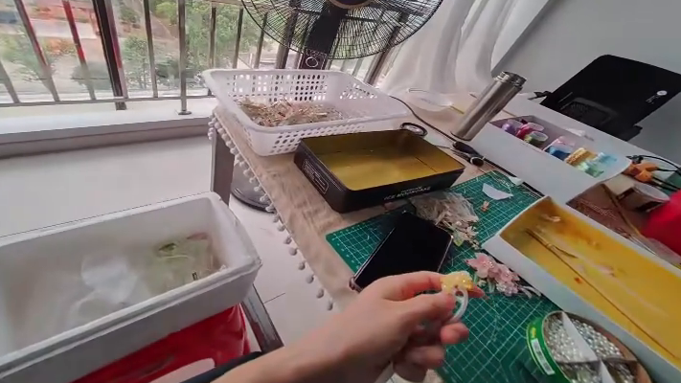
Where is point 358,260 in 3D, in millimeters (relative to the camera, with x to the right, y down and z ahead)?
(20, 104, 397)

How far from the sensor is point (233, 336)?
0.670 metres

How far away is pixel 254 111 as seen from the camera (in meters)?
0.566

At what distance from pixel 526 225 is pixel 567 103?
2.036 meters

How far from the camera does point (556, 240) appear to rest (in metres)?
0.522

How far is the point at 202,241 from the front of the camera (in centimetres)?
61.6

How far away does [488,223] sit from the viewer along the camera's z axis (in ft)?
1.691

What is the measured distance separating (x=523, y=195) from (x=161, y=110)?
1563 mm

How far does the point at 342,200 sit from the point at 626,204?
68.0cm

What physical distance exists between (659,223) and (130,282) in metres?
0.905

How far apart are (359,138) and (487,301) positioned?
0.394 metres

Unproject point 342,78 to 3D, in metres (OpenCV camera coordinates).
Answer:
(0.008, -0.352, 0.660)

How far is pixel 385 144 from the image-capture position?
2.025ft

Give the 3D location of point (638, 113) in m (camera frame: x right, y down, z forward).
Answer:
(1.722, -0.598, 1.731)

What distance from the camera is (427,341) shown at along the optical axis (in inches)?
10.02

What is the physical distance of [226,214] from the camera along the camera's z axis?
510 millimetres

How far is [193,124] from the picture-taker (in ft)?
3.745
